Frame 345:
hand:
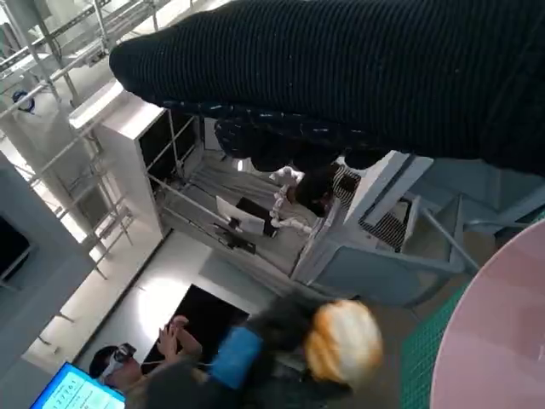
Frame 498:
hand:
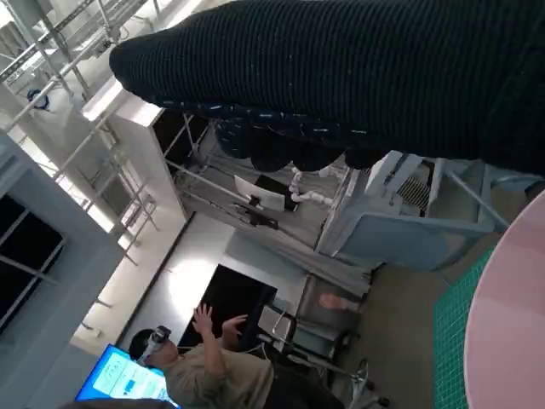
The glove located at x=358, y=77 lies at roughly 7.2 cm from the camera.
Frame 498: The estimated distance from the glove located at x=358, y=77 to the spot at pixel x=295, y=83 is 1.4 cm.
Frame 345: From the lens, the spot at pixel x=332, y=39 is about 6.4 cm away.
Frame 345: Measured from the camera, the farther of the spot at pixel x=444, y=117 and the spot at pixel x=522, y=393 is the spot at pixel x=522, y=393.
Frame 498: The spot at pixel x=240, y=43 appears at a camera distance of 7.9 cm.
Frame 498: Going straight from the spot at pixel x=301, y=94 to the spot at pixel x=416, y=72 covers 2.4 cm.
